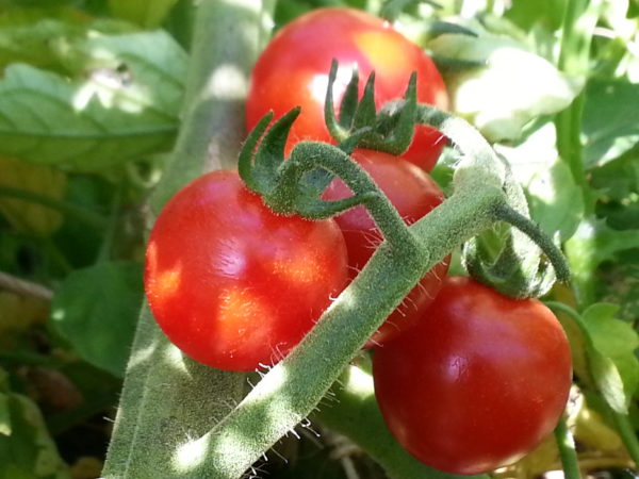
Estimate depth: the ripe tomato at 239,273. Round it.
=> I'd estimate 7 inches.
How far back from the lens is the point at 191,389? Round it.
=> Somewhere near 7 inches.
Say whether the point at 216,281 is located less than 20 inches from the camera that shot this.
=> Yes.
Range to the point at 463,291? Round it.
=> Depth: 8 inches.
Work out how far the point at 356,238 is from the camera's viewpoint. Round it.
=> I'd say 7 inches.
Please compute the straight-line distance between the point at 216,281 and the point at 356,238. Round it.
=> Roughly 1 inch in a straight line.
